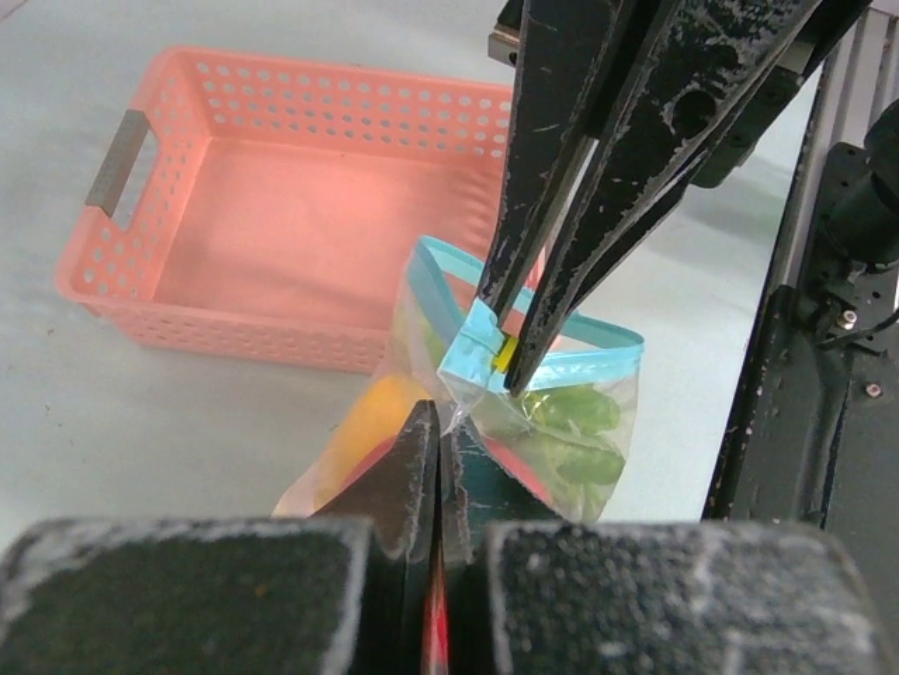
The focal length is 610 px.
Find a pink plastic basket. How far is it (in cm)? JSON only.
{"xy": [322, 161], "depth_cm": 49.3}
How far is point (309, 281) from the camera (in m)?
0.445
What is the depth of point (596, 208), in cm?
12.7
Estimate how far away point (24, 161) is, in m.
0.481
